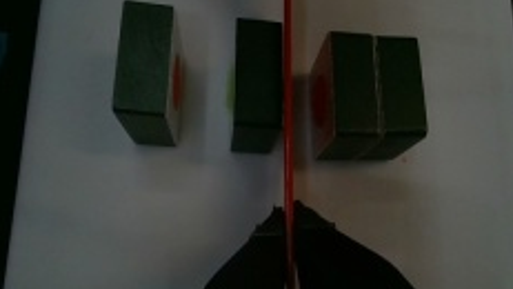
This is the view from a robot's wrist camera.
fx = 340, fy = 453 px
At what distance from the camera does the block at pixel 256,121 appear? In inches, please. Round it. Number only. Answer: 5
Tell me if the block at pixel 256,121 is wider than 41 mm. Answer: No
